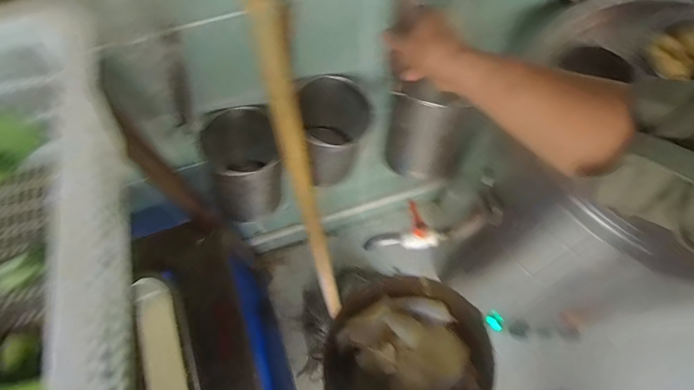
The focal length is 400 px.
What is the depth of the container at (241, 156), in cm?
68.4
